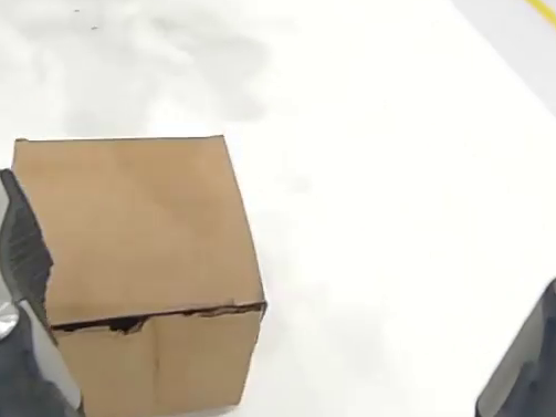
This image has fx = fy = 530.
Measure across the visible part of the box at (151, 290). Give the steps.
Physical size ~ 11.2 cm
Edge pixels: (117, 139), (180, 413)
Size in the image = sqrt((180 - 117)**2 + (413 - 139)**2) = 281 px
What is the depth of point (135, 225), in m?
0.174
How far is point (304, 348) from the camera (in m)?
0.251
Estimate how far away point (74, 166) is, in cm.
18.4
